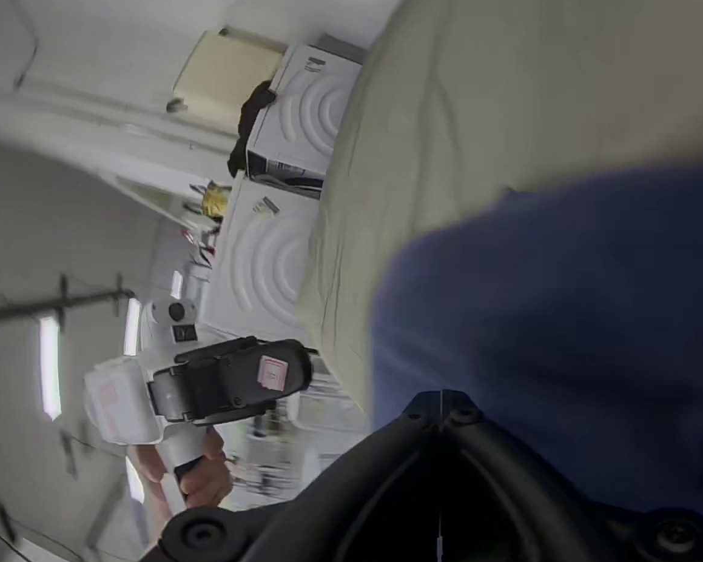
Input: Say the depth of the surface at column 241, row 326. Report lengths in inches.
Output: Approx. 48 inches.
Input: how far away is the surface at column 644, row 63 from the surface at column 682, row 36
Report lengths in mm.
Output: Approx. 23 millimetres.
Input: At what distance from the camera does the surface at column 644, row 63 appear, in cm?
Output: Approx. 9 centimetres.
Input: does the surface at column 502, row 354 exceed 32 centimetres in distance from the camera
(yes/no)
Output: No.
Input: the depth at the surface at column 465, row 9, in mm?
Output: Approx. 307 millimetres.
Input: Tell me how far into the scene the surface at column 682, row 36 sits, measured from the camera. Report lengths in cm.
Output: Approx. 7 centimetres.
